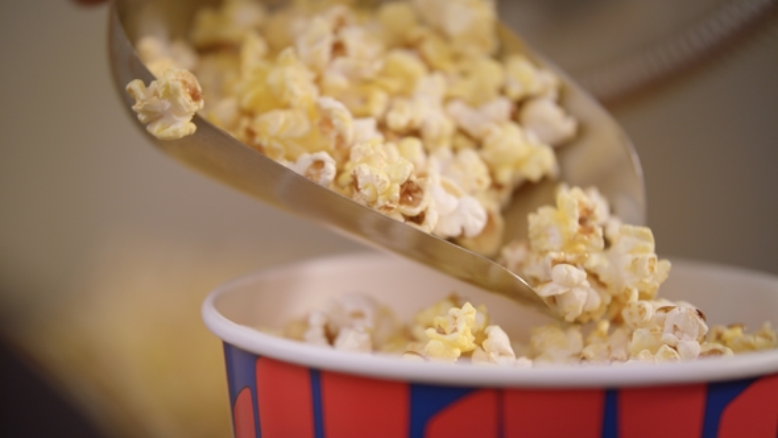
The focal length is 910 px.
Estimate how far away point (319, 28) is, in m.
0.399
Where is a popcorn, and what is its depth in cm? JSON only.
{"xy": [168, 103], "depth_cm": 32.4}
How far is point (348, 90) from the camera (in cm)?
41.2
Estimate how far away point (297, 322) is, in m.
0.393
